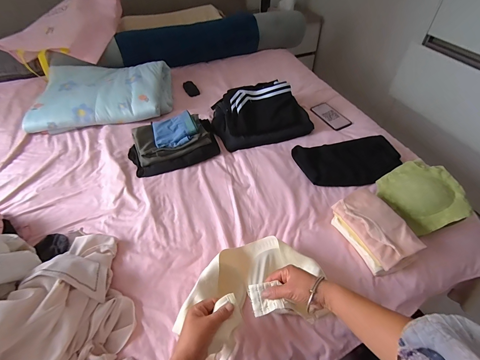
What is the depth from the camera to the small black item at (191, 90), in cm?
118.9
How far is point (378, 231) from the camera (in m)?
0.588
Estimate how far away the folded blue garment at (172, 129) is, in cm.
87.1
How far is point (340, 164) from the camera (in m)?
0.774
